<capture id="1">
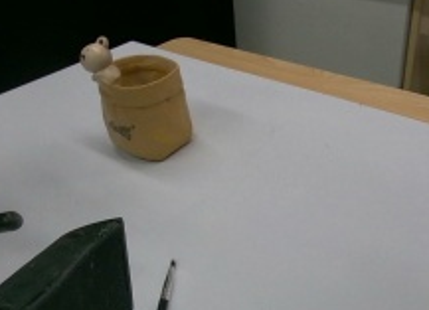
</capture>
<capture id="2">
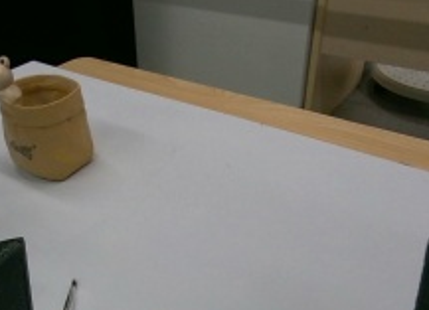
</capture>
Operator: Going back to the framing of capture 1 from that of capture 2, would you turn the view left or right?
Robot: left
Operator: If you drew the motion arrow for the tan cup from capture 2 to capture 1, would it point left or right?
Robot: right
